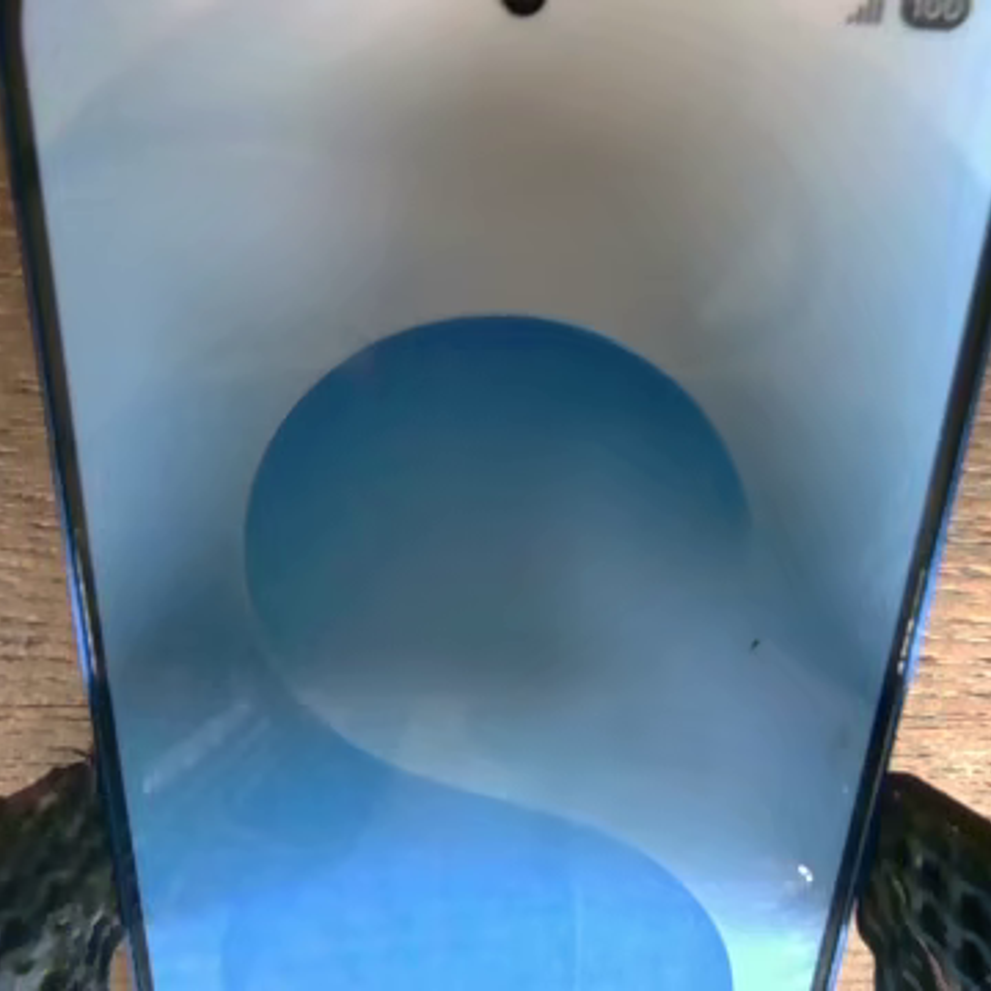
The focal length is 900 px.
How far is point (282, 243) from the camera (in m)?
0.068
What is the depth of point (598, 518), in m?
0.076
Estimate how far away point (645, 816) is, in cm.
8.7
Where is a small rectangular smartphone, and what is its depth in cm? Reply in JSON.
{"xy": [516, 273], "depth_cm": 6.9}
